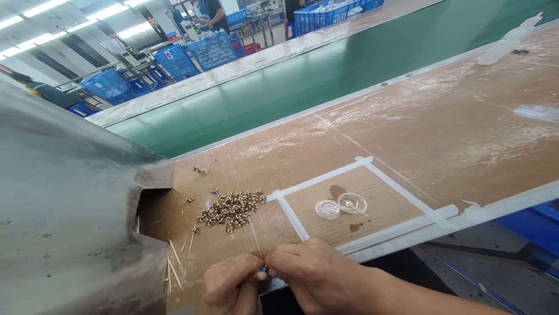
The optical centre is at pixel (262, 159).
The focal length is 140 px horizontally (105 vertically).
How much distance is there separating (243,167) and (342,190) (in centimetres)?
22.3

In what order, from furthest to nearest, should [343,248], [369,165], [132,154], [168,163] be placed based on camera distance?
[168,163] > [132,154] > [369,165] > [343,248]

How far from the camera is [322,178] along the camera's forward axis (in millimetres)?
281

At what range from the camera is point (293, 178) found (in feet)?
0.980

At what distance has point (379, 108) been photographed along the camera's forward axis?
14.24 inches

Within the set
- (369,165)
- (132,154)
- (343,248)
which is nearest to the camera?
(343,248)

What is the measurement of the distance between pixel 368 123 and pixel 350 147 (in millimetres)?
106

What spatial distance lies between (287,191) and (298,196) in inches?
0.94

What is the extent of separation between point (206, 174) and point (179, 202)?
4.17 inches

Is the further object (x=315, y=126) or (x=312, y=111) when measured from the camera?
(x=312, y=111)

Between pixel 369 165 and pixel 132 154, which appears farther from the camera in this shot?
pixel 132 154

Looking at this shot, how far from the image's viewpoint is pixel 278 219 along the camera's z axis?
255 mm

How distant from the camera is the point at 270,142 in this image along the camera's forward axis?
376mm

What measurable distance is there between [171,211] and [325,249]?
1.086 ft

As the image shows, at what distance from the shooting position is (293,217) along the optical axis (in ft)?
0.815

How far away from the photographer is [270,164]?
1.093 feet

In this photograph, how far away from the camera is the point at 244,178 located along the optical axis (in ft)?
1.073

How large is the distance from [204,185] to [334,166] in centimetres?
31.1

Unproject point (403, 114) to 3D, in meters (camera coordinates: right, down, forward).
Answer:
(0.336, -0.144, 0.333)

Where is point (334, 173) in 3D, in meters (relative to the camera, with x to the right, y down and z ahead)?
(0.144, 0.034, 0.283)

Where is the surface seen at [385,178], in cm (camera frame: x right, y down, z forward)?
(22.1, 4.3, 25.3)

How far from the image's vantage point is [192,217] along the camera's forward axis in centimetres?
30.1

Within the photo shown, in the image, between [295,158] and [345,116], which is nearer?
[295,158]
